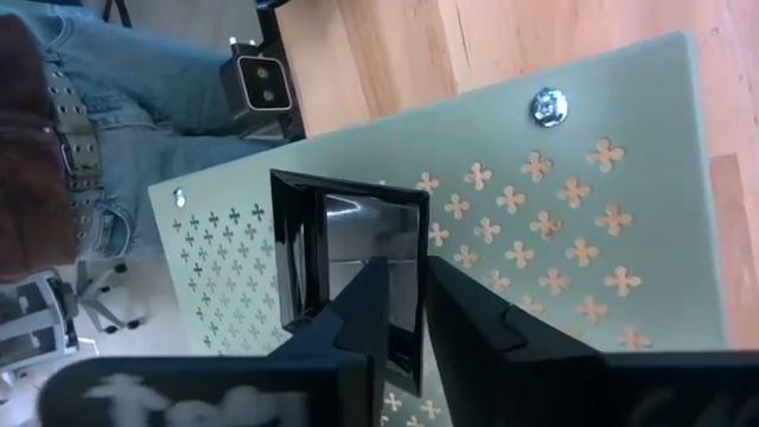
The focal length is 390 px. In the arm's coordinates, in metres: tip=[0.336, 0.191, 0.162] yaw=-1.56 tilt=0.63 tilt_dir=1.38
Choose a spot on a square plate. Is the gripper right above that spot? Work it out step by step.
Square plate: at (357, 255)
Spot straight below the gripper: (442, 259)
Offset right in the picture ≈ -0.023 m
Offset up in the picture ≈ 0.000 m
Picture right, in the arm's axes = (cos(yaw), sin(yaw)) = (cos(-1.56), sin(-1.56)) = (0.011, -1.000)
Picture up, in the arm's axes = (-sin(yaw), cos(yaw)) = (1.000, 0.011)
Move = offset right × picture right + offset up × picture up = -0.023 × (0.011, -1.000) + 0.000 × (1.000, 0.011) = (0.000, 0.023) m
New position = tip + move = (0.336, 0.191) + (0.000, 0.023) = (0.336, 0.214) m
Length of the move = √(0.000² + 0.023²) = 0.023 m
Lined up (within 0.02 m)? 0.023 ≥ 0.02, so no
